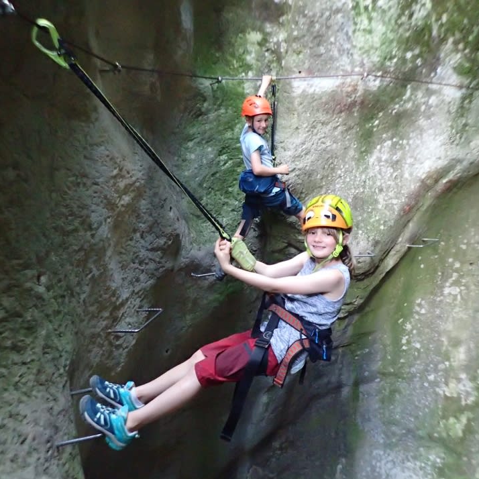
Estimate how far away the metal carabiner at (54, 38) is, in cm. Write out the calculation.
Edges: (40, 18), (66, 69)
Physical size ≈ 19.6 cm
Apparent size = √((66 − 40)² + (69 − 18)²) = 57 px
Focal length ≈ 450 px
Distance from the camera = focal length × physical size ÷ apparent size = 450 × 19.6 ÷ 57 = 154.7 cm
